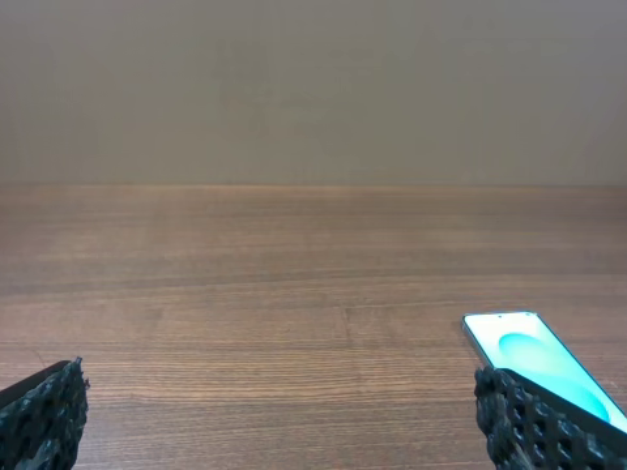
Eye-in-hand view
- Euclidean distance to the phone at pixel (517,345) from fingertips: 31.1 cm
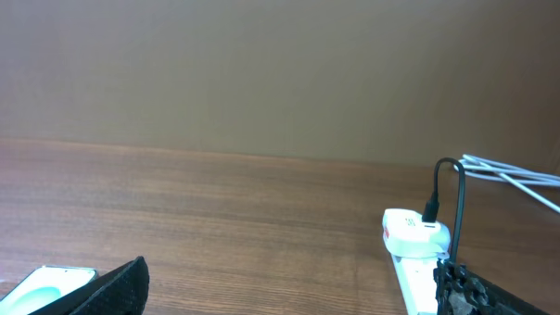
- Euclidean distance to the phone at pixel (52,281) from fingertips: 33.7 cm
